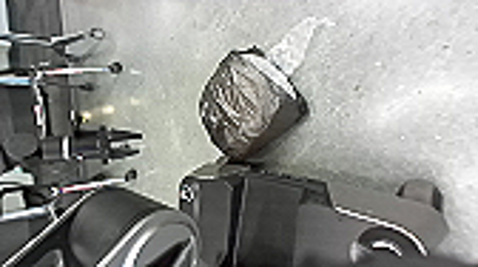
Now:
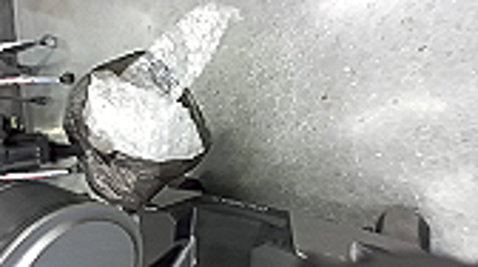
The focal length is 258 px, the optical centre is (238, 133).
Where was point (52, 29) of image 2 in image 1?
[98, 21]
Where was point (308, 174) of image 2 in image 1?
[340, 154]
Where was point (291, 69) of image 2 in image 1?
[328, 63]
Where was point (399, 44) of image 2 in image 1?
[425, 43]
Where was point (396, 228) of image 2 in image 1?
[414, 194]
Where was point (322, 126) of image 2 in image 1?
[354, 112]
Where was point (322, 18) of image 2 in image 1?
[357, 18]
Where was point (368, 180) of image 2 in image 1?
[393, 158]
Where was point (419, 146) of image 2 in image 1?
[438, 130]
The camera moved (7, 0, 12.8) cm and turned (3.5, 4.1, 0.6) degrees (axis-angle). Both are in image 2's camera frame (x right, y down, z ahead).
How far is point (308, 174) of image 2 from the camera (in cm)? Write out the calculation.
Same point in image 1: (340, 154)
Lens distortion: small
Without the rotation = (340, 154) rotated by (-3.5, -4.1, -0.6) degrees = (320, 168)
Parallax in x = 320 - 308 = 12 px
Pixels from centre = 320 - 238 = 82 px
Depth = (focal length * move right - pixels from centre * move ahead) / parallax = (258 * 7 - 82 * 12.8) / 12 = (1806 - 1049.6) / 12 = 756.4 / 12 = 63.0 cm
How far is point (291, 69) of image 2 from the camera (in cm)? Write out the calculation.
Same point in image 1: (328, 63)
Lens distortion: small
Without the rotation = (328, 63) rotated by (-3.5, -4.1, -0.6) degrees = (306, 80)
Parallax in x = 306 - 291 = 15 px
Pixels from centre = 306 - 238 = 68 px
Depth = (focal length * move right - pixels from centre * move ahead) / parallax = (258 * 7 - 68 * 12.8) / 15 = (1806 - 870.4) / 15 = 935.6 / 15 = 62.4 cm
